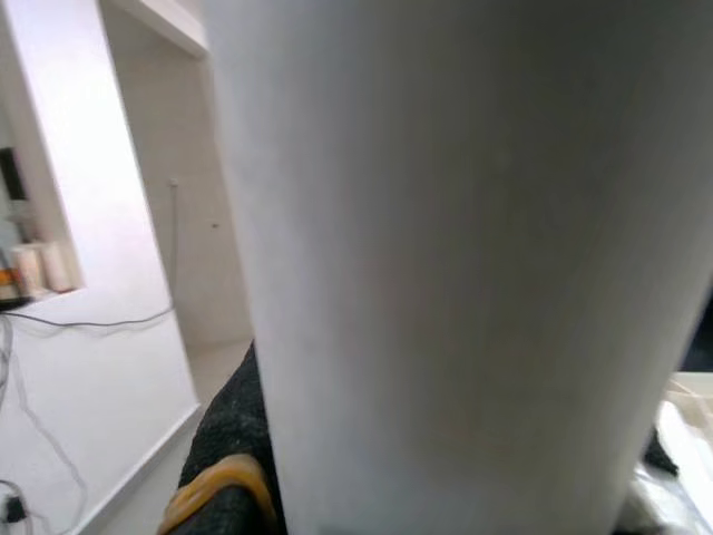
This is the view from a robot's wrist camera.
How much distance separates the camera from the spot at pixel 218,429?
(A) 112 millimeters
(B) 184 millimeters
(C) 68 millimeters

C

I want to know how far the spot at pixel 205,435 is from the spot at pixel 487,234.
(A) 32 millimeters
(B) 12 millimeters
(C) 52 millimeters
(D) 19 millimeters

C

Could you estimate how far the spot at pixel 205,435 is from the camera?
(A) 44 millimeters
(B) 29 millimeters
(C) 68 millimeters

C

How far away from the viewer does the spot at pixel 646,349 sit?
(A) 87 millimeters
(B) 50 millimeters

B

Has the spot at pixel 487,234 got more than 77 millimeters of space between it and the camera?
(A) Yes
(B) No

B

